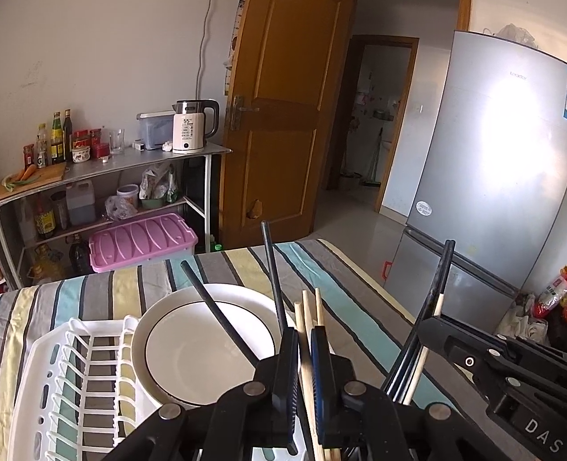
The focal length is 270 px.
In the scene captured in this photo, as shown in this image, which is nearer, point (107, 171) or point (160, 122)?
point (107, 171)

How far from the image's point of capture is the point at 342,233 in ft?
7.526

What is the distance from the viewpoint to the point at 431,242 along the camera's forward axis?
2.788 ft

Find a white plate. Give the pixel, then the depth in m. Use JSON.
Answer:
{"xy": [203, 349], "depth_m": 0.238}

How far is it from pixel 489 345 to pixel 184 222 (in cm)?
147.6

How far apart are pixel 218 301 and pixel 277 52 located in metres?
1.405

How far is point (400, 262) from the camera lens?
96.6cm

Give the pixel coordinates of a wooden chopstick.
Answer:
(309, 380)

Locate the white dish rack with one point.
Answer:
(65, 380)

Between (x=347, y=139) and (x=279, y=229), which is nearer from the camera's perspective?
(x=279, y=229)

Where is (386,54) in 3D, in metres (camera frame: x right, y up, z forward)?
(1.131, 2.125, 2.565)

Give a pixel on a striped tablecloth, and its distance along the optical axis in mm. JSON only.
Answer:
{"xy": [354, 291], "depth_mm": 432}

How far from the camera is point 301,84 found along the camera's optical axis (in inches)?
56.68

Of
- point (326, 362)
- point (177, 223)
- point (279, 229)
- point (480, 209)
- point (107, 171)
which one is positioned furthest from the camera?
point (279, 229)

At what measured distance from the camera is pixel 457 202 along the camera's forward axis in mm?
754

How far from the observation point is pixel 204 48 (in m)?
1.299

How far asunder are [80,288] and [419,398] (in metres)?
0.512

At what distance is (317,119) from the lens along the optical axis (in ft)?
5.410

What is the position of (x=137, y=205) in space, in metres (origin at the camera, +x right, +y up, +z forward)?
(-0.789, 0.156, 1.333)

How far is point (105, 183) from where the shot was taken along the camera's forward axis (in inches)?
48.85

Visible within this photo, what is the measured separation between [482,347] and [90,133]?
1567 millimetres
